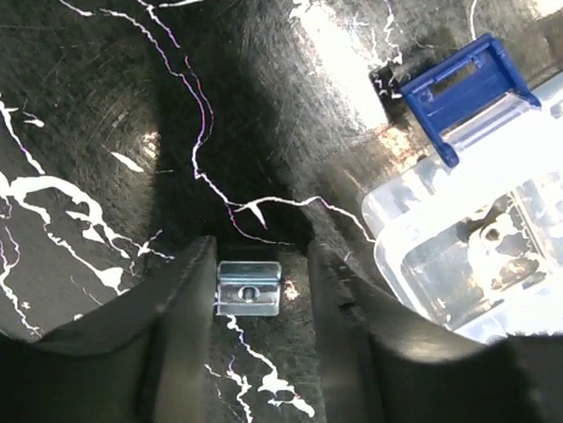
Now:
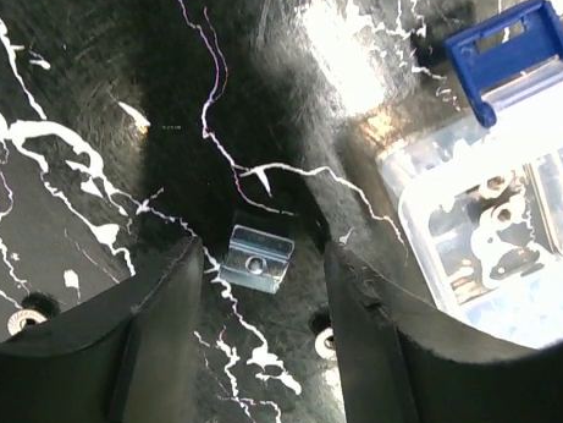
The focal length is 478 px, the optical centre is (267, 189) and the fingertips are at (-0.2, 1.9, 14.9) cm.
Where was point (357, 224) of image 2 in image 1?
[353, 248]
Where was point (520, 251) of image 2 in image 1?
[519, 261]
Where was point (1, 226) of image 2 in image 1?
[10, 278]
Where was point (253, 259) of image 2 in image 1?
[245, 289]
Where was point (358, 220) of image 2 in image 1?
[354, 245]
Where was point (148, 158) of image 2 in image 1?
[144, 202]
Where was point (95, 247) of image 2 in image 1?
[102, 290]
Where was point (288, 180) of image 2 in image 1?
[281, 211]
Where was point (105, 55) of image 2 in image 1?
[95, 109]
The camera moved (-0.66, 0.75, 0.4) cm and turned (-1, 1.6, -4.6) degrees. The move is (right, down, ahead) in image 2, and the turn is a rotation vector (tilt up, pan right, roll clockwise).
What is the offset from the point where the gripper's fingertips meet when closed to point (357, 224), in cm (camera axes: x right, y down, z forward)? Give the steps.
Match in image 1: (353, 248)
Lens distortion: small
With the camera's turn undone = (353, 248) rotated by (1, -1.6, 4.6) degrees = (335, 245)
Disparity in x = 335 - 357 = -22 px
Pixels from centre = 335 - 267 = 68 px
Depth = (focal length * move right - pixels from centre * move ahead) / disparity = (478 * (-0.66) - 68 * 0.4) / (-22) = (-315.48 - 27.2) / (-22) = -342.68 / (-22) = 15.6 cm
Right of the camera = (x - centre x) * depth / focal length = (357 - 267) * 15.6 / 478 = 2.9 cm
Down from the camera = (y - centre y) * depth / focal length = (224 - 189) * 15.6 / 478 = 1.1 cm
Offset = (right, down, depth) - fingertips = (2.9, 1.1, 15.6) - (-0.2, 1.9, 14.9) = (3.1, -0.8, 0.7) cm
Would closing now pinch that exact spot? maybe
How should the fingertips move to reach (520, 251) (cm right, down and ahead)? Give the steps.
Match in image 1: (519, 261)
Lens distortion: small
With the camera's turn undone = (519, 261) rotated by (1, -1.6, 4.6) degrees = (495, 271)
Disparity in x = 495 - 520 = -25 px
Pixels from centre = 495 - 267 = 228 px
Depth = (focal length * move right - pixels from centre * move ahead) / disparity = (478 * (-0.66) - 228 * 0.4) / (-25) = (-315.48 - 91.2) / (-25) = -406.68 / (-25) = 16.3 cm
Right of the camera = (x - centre x) * depth / focal length = (520 - 267) * 16.3 / 478 = 8.6 cm
Down from the camera = (y - centre y) * depth / focal length = (251 - 189) * 16.3 / 478 = 2.1 cm
Offset = (right, down, depth) - fingertips = (8.6, 2.1, 16.3) - (-0.2, 1.9, 14.9) = (8.8, 0.2, 1.4) cm
Would closing now pinch that exact spot? no
